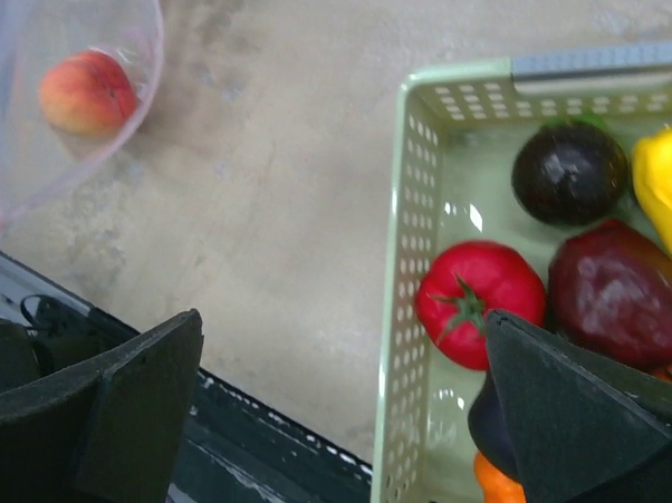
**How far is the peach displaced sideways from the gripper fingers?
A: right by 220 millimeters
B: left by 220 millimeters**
B

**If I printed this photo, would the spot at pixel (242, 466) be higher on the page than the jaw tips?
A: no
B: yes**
A

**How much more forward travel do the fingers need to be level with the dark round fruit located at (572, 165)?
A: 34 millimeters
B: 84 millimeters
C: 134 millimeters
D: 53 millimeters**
C

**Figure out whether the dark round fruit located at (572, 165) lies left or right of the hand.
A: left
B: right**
B

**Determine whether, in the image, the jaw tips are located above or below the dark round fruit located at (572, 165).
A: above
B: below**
B

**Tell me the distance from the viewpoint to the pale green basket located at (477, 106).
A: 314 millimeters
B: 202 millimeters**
A

